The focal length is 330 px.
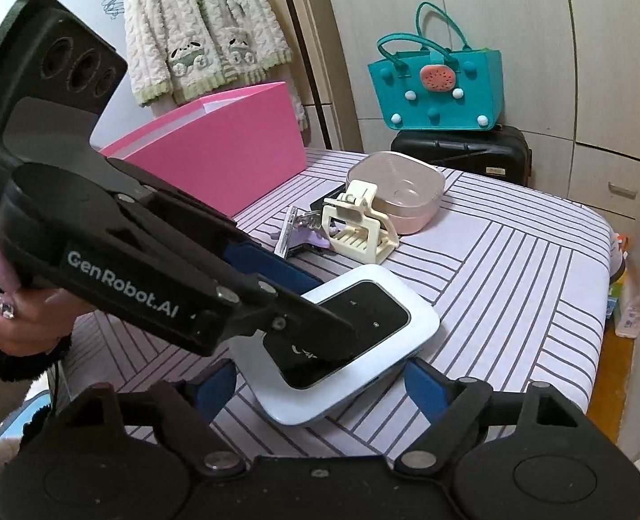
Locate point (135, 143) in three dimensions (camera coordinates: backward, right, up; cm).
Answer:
(-40.1, -25.9, 17.0)

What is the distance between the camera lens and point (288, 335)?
0.116m

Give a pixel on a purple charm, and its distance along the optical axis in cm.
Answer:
(297, 234), 24.2 cm

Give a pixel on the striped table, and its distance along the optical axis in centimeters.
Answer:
[503,270], 19.8 centimeters

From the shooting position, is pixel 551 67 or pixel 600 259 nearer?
pixel 600 259

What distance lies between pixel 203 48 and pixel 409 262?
41.62 inches

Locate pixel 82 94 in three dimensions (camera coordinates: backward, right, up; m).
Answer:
(-0.112, -0.110, 0.081)

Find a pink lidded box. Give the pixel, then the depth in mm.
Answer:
[395, 189], 243 mm

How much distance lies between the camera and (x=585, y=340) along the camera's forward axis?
0.141m

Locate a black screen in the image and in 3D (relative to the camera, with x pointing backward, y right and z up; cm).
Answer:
(388, 311), at (-16.0, 3.3, -2.5)

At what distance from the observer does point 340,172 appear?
1.195 feet

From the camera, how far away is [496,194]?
0.269 m

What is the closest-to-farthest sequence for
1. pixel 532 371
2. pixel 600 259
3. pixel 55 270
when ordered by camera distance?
pixel 55 270 < pixel 532 371 < pixel 600 259

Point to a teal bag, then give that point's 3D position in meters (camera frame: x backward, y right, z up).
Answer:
[435, 91], at (-0.676, 0.268, 0.399)

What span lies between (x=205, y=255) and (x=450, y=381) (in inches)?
3.60

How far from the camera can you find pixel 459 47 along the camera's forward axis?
2.352 ft

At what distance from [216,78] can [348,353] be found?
3.592 feet

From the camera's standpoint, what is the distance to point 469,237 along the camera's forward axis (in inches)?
9.07

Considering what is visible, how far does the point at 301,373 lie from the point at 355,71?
3.425 ft

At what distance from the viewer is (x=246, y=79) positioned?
1034 millimetres

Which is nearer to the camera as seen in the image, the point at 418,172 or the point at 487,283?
the point at 487,283

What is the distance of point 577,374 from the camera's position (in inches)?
5.04
